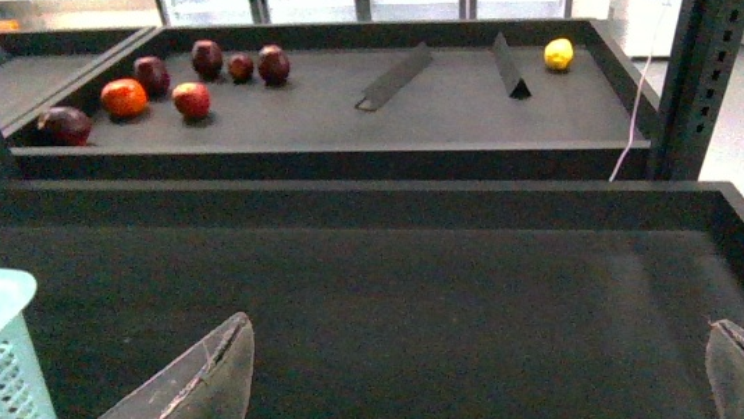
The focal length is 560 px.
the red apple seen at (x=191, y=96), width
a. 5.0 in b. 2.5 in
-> b.
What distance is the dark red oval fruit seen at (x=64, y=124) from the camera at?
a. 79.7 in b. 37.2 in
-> b.
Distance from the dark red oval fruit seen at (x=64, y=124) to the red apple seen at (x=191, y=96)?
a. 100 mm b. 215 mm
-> b.
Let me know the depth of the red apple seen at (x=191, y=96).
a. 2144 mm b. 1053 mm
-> b.
